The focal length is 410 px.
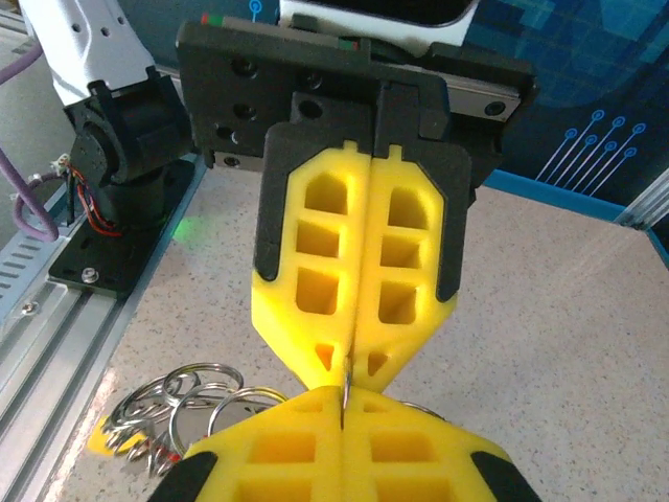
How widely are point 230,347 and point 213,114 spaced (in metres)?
0.28

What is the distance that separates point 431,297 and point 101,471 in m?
0.29

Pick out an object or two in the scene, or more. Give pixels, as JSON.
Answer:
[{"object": "yellow tag", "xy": [108, 437]}]

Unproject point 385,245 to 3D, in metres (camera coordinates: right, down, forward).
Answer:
(0.012, -0.002, 0.101)

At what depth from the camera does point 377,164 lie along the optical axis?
102 mm

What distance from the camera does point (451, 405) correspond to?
1.254 ft

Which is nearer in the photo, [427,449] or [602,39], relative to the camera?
[427,449]

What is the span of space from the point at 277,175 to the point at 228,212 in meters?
0.39

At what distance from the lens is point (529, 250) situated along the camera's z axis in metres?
0.57

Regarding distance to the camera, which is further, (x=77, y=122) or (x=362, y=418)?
(x=77, y=122)

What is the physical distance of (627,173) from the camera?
705mm

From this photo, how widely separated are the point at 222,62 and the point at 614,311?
59.9 centimetres

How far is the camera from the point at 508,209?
0.62m

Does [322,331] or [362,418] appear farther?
[322,331]

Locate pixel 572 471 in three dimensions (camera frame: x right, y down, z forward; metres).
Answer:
(0.216, 0.198, 0.370)

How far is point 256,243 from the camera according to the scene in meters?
0.09

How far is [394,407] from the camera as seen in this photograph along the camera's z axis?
7.8 cm

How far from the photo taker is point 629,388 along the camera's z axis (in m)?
0.45
